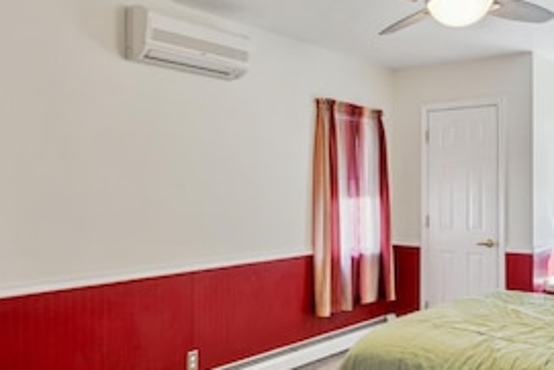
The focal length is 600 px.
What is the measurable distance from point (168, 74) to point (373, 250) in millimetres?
2506

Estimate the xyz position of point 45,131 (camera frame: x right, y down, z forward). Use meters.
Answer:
(-1.17, -0.27, 3.03)

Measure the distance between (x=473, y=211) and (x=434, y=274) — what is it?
0.67 meters

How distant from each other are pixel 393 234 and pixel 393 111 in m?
1.14

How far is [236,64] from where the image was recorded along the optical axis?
3854 millimetres

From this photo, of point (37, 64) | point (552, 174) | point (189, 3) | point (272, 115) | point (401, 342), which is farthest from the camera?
point (552, 174)

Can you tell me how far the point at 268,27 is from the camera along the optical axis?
422 cm

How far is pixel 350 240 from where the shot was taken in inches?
195

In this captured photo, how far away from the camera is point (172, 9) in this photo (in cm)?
366

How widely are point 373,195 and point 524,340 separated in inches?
121

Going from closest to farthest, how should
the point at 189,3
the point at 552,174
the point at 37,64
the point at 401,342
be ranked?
the point at 401,342
the point at 37,64
the point at 189,3
the point at 552,174

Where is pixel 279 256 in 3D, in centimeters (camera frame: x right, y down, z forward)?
(1, 53, 444)

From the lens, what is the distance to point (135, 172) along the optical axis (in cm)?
346

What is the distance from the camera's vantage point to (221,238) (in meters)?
4.01

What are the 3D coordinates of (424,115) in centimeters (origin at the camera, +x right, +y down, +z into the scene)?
(132, -62, 542)

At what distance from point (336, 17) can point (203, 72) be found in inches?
36.7

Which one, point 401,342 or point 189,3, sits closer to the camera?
point 401,342

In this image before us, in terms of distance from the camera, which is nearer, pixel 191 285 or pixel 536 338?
pixel 536 338

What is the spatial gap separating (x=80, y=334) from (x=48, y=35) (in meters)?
1.56

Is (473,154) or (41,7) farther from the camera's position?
(473,154)

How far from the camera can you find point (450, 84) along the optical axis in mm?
5265

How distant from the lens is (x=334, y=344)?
16.1 ft

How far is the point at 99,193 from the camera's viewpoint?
3.27 m
